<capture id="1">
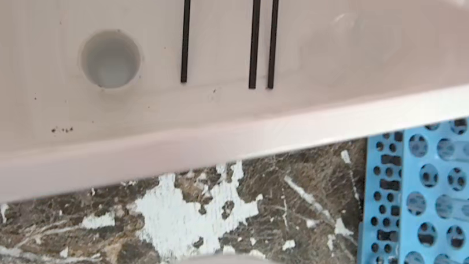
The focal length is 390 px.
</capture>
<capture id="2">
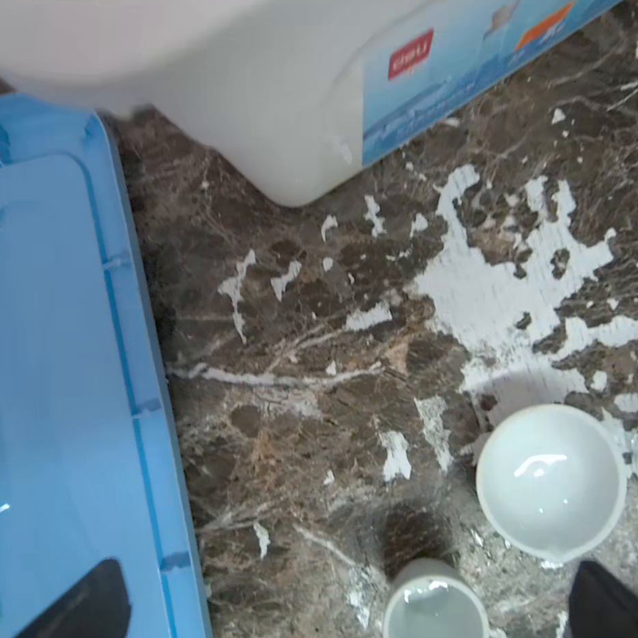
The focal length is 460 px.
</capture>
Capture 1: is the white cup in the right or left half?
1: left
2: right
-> 1
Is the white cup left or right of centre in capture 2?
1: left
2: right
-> 2
